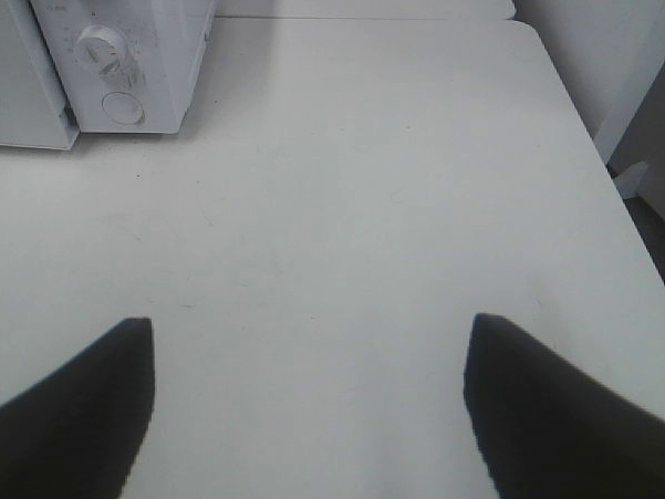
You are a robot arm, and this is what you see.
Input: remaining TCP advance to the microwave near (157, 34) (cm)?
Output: 37.0 cm
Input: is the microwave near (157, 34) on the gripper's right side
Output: no
